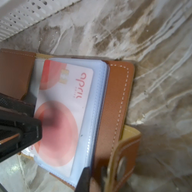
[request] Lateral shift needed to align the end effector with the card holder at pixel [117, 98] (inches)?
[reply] That's 0.7 in right.
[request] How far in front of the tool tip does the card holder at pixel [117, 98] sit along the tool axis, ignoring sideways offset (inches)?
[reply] Approx. 0.8 in.
